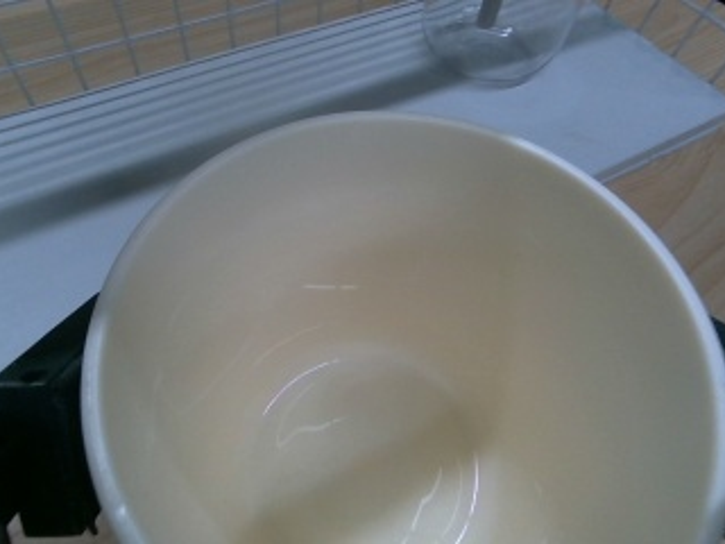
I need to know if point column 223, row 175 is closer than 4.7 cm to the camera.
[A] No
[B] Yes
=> [A]
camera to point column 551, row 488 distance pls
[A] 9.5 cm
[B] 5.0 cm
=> [A]
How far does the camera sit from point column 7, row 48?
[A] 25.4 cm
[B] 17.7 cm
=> [A]
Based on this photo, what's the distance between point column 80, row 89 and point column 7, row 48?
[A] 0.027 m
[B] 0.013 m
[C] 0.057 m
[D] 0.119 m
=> [C]
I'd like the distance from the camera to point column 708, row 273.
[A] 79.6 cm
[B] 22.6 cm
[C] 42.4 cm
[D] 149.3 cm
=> [B]
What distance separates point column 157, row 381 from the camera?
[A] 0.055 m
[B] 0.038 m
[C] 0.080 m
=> [C]
